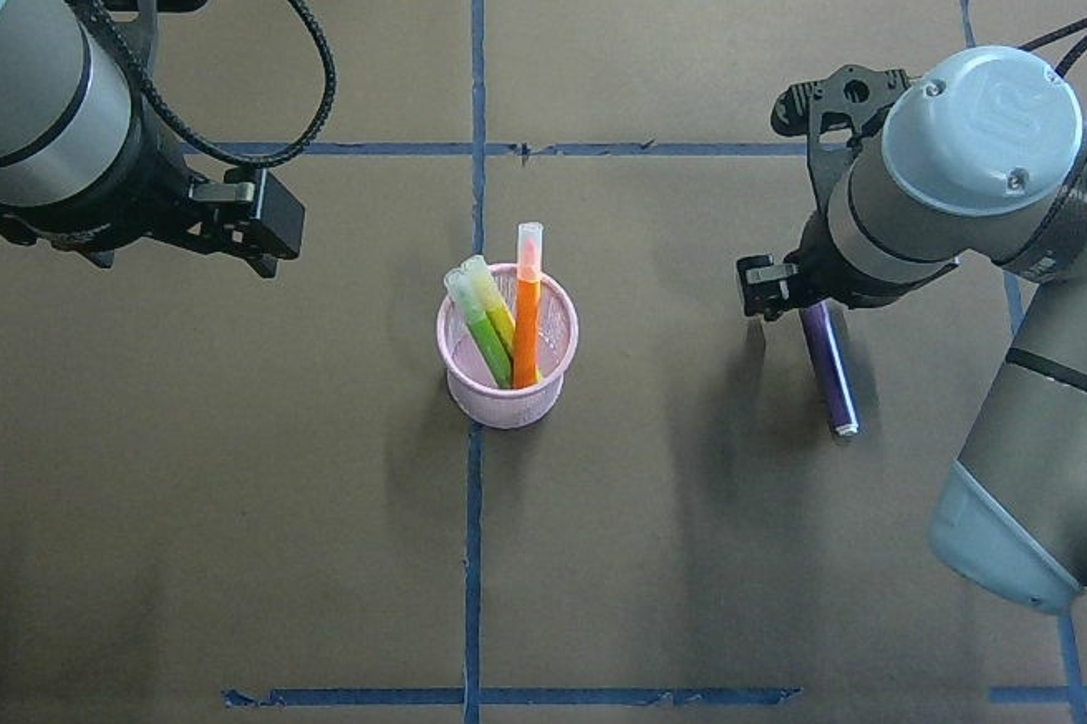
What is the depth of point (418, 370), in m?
0.83
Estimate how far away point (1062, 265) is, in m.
0.54
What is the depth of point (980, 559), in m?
0.55
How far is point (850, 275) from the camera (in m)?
0.67
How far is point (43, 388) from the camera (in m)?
0.83
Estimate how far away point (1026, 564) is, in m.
0.54
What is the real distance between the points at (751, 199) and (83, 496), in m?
0.53
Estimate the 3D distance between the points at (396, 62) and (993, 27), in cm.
48.3
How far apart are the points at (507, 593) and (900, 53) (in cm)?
52.7
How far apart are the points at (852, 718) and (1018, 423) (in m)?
0.30
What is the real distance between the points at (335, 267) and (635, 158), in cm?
24.5
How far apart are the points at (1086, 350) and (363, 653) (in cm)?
47.9
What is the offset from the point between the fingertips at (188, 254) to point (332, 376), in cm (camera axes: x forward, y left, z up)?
19.8, -4.9, -8.2
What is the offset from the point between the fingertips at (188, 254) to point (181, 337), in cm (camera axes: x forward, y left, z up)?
20.9, 6.2, -5.4
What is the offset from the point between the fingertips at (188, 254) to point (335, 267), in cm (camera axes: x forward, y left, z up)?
22.5, -4.8, -0.3
